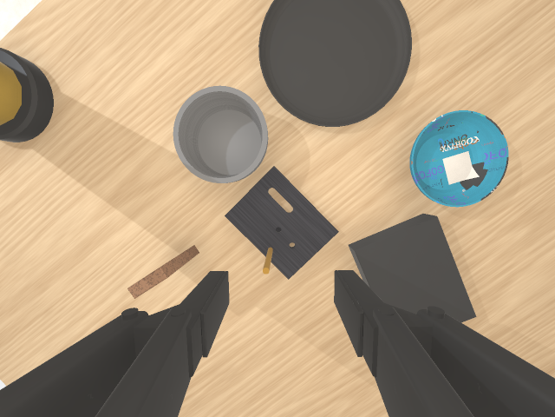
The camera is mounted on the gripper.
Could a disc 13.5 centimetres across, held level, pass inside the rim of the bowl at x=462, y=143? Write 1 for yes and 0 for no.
0
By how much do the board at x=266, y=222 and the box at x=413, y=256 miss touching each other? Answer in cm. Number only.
1.9
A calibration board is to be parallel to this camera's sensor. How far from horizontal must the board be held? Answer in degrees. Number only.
5
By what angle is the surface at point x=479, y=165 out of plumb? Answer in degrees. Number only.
46
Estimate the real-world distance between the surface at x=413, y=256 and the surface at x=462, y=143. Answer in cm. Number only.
12.5
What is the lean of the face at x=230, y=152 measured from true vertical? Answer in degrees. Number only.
90
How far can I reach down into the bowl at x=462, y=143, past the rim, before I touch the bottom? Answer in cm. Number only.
2.2
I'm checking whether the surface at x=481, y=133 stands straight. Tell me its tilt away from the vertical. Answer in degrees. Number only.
36
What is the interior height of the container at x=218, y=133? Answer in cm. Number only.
3.7
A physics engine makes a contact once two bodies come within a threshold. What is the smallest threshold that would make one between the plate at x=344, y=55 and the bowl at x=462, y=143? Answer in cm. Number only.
4.2
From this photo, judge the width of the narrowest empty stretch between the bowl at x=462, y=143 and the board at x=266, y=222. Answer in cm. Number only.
8.6
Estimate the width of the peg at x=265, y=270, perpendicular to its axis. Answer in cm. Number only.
0.5
